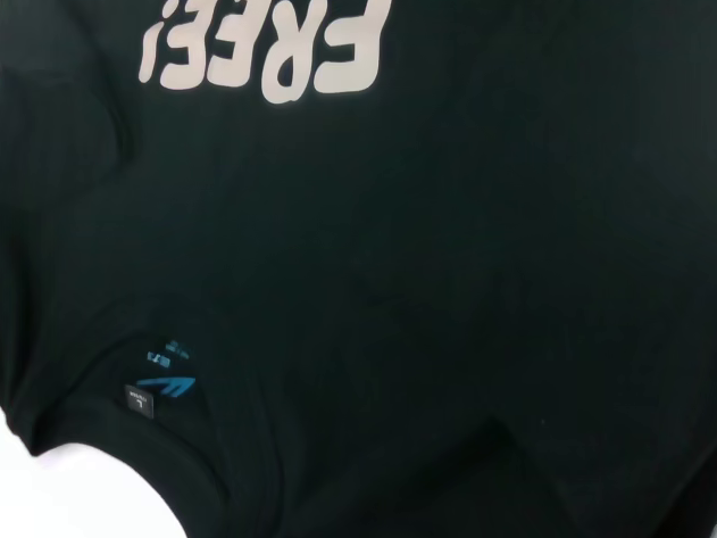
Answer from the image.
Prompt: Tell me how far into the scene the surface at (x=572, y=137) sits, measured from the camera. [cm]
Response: around 22.1 centimeters

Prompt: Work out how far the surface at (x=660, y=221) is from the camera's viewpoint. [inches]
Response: around 7.8 inches

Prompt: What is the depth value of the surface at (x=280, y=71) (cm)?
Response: around 31.7 centimeters

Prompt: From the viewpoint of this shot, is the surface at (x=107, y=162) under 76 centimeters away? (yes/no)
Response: yes

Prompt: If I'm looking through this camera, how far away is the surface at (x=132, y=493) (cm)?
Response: around 32.4 centimeters

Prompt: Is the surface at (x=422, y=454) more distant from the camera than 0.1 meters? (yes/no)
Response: yes

